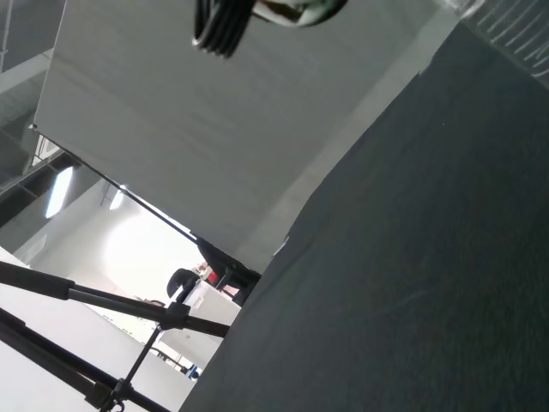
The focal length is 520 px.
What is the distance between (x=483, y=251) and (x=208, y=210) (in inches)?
83.35

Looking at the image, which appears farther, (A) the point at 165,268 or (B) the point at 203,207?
(A) the point at 165,268

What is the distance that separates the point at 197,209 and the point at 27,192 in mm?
5702

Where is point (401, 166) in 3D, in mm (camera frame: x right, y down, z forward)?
(103, -33, 433)

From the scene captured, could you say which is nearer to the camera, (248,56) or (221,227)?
(248,56)

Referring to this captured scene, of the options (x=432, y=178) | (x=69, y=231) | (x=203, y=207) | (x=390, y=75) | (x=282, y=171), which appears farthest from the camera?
(x=69, y=231)

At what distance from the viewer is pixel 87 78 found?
1.973 meters

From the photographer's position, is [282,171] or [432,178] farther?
[282,171]

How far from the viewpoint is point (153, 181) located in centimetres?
224.0

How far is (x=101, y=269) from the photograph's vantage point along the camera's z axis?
739.1cm

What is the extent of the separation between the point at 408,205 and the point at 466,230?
10.7 cm

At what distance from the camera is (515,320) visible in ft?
0.508

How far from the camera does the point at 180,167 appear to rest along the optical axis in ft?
7.039

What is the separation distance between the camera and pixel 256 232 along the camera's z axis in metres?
2.307

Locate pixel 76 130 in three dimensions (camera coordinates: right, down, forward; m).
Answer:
(-0.820, -0.316, 2.166)

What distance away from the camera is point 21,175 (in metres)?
7.063

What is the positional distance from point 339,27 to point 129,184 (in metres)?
1.165

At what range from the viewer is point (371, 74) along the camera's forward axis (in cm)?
168.4

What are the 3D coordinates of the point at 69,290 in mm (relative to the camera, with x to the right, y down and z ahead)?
(-303, 122, 772)

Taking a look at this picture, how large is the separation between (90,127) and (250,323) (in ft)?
5.788

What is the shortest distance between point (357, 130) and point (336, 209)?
4.199 ft

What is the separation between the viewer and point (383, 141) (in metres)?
0.616

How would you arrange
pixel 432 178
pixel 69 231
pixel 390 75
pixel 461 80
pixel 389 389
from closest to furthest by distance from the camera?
pixel 389 389 < pixel 432 178 < pixel 461 80 < pixel 390 75 < pixel 69 231
